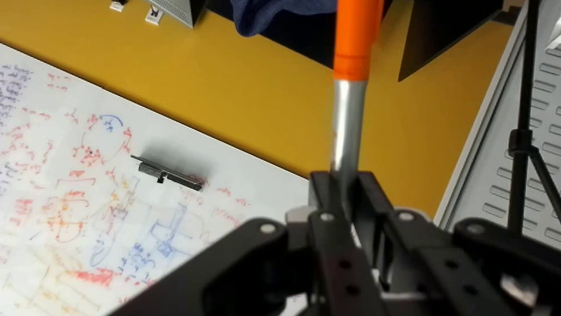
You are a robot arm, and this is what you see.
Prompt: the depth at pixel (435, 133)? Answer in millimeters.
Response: 1484

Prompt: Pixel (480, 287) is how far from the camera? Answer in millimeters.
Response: 92

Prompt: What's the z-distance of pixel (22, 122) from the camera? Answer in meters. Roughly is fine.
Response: 1.98

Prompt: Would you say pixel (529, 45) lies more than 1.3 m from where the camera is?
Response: no

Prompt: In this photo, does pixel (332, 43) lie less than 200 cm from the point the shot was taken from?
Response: yes

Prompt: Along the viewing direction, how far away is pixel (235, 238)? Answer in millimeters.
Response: 116

